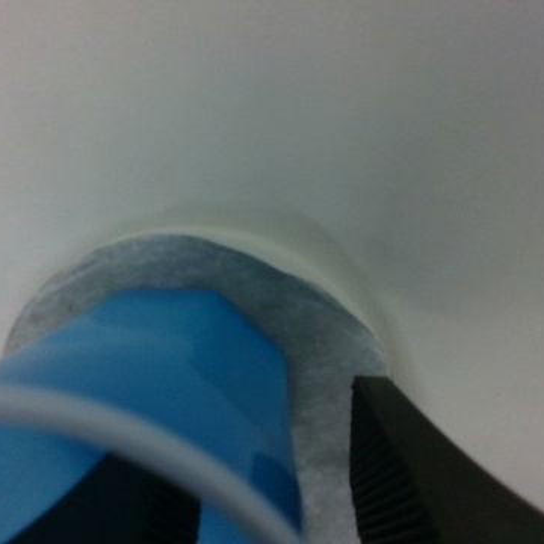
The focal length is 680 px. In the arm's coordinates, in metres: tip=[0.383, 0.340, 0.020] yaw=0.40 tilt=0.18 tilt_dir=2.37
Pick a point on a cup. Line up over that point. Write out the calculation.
Cup: pixel (176, 377)
Where the gripper would land: (285, 426)
Offset right in the picture ≈ -0.020 m
Offset up in the picture ≈ 0.013 m
Picture right, in the arm's axes = (cos(yaw), sin(yaw)) = (cos(0.40), sin(0.40)) = (0.921, 0.389)
Picture up, in the arm's axes = (-sin(yaw), cos(yaw)) = (-0.389, 0.921)
Move = offset right × picture right + offset up × picture up = -0.020 × (0.921, 0.389) + 0.013 × (-0.389, 0.921) = (-0.023, 0.004) m
Goal = tip + move = (0.383, 0.340) + (-0.023, 0.004) = (0.360, 0.344) m
Distance to move = √((-0.023)² + 0.004²) = 0.023 m
Lined up to begin with (within 0.02 m)? 0.023 ≥ 0.02, so no
